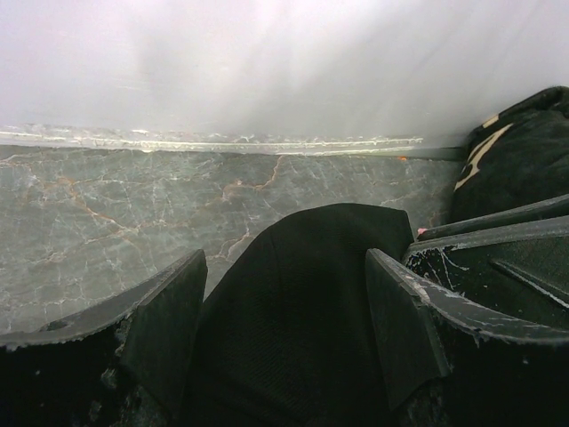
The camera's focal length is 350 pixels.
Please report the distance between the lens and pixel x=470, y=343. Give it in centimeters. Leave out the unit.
6.2
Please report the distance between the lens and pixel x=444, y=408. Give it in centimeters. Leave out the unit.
7.5
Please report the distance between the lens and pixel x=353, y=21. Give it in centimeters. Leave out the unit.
30.4
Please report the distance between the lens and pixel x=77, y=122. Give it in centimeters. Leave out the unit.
33.6
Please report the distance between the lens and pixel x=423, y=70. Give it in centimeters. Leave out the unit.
38.9
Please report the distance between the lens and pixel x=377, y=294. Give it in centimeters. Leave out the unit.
12.7
